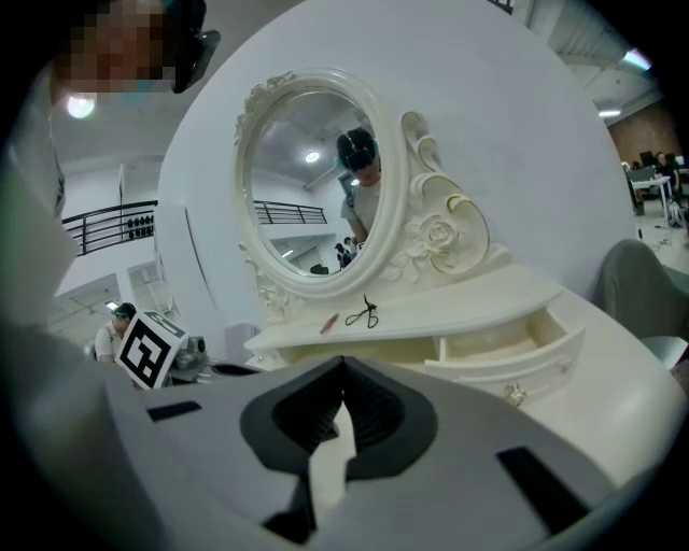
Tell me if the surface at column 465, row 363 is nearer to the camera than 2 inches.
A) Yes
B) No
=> B)
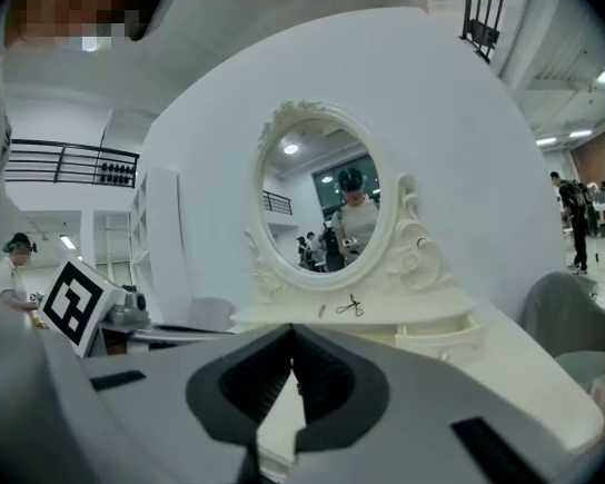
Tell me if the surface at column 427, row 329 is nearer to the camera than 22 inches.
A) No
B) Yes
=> B)
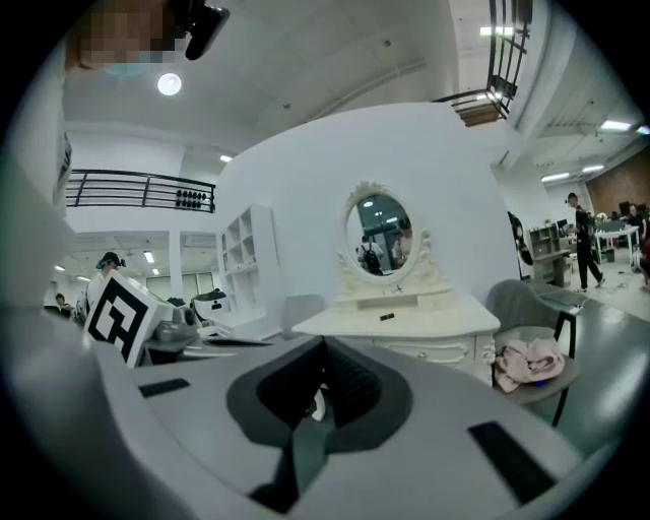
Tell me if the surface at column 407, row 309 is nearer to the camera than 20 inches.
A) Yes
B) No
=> B)
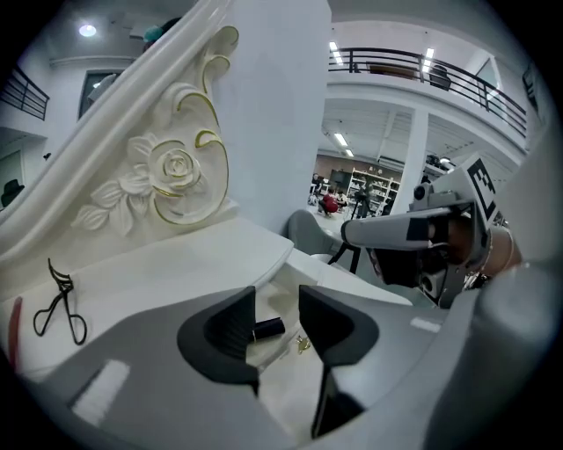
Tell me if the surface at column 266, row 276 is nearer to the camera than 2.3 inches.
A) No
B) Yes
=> A)
